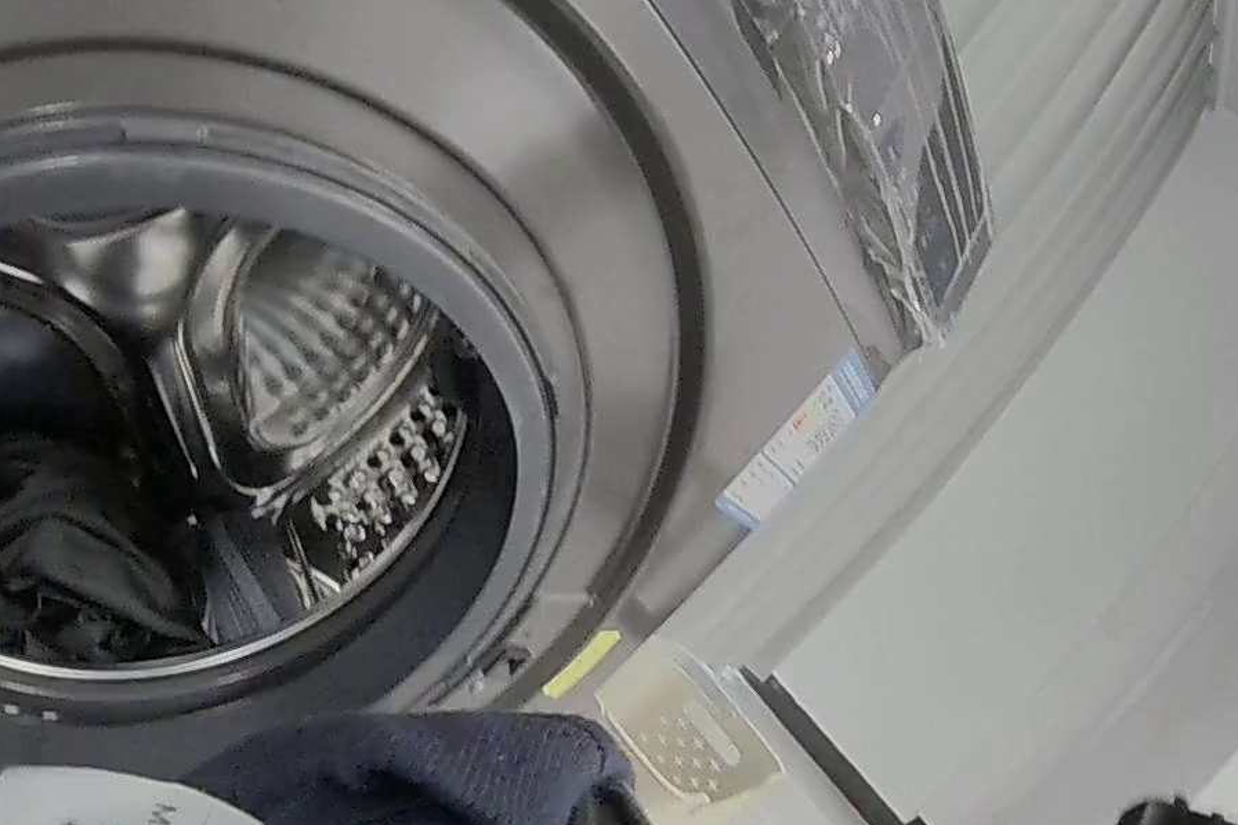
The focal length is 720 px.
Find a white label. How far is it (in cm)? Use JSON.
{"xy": [826, 416], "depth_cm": 38.0}
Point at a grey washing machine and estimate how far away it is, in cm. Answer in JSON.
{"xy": [228, 25], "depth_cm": 15.7}
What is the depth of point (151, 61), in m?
0.15
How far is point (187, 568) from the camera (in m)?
0.42
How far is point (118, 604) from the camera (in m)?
0.37
